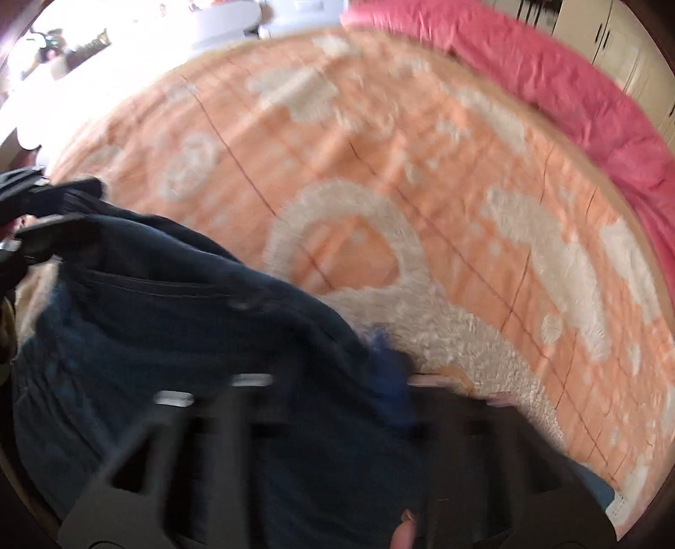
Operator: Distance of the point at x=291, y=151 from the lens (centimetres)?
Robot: 18.0 centimetres.
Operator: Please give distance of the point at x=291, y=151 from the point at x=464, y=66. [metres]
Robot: 0.500 metres.
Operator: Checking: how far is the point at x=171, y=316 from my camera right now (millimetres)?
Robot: 108 millimetres.
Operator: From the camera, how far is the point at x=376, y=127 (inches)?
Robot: 8.0 inches.
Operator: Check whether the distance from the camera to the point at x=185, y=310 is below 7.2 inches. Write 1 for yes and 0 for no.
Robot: 1
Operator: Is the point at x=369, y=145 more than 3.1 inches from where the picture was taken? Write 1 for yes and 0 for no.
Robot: 1
